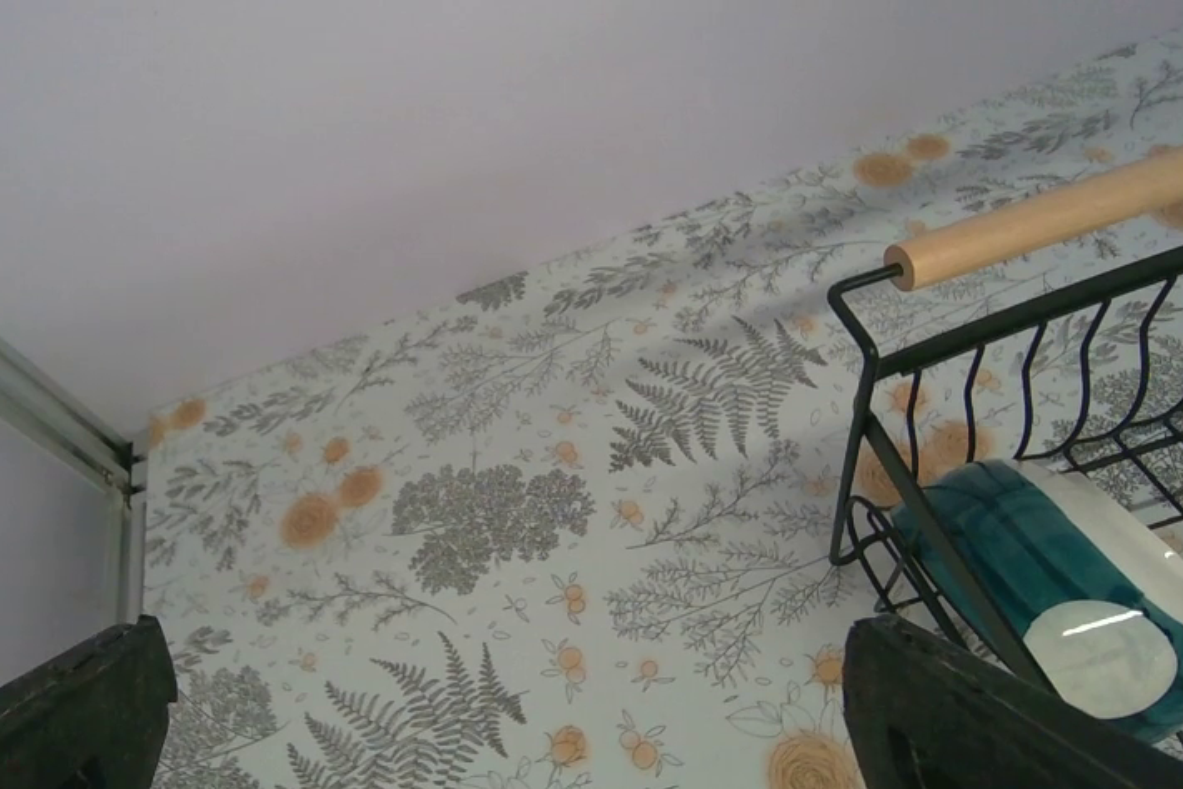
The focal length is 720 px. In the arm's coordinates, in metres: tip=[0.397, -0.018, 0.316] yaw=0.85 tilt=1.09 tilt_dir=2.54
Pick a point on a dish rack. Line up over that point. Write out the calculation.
Dish rack: at (929, 358)
Spot straight below the gripper: below the image
Offset right in the image ~ 0.136 m
Offset up in the image ~ 0.150 m
Image right, in the arm's axes = (cos(yaw), sin(yaw)) = (cos(0.85), sin(0.85)) = (0.660, 0.751)
Image up, in the arm's axes = (-sin(yaw), cos(yaw)) = (-0.751, 0.660)
Move = offset right * image right + offset up * image up = 0.136 * (0.660, 0.751) + 0.150 * (-0.751, 0.660) = (-0.023, 0.201) m
Target = tip + move = (0.397, -0.018) + (-0.023, 0.201) = (0.374, 0.183) m
Distance to move = sqrt((-0.023)**2 + 0.201**2) = 0.202 m
Lined up already (within 0.02 m)? 0.202 >= 0.02, so no
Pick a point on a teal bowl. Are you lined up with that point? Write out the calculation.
Teal bowl: at (1062, 550)
Spot straight below the gripper: below the image
Offset right in the image ~ 0.159 m
Offset up in the image ~ 0.078 m
Image right, in the arm's axes = (cos(yaw), sin(yaw)) = (cos(0.85), sin(0.85)) = (0.660, 0.751)
Image up, in the arm's axes = (-sin(yaw), cos(yaw)) = (-0.751, 0.660)
Move = offset right * image right + offset up * image up = 0.159 * (0.660, 0.751) + 0.078 * (-0.751, 0.660) = (0.046, 0.171) m
Target = tip + move = (0.397, -0.018) + (0.046, 0.171) = (0.443, 0.153) m
Distance to move = sqrt(0.046**2 + 0.171**2) = 0.177 m
Lined up (within 0.02 m)? 0.177 >= 0.02, so no
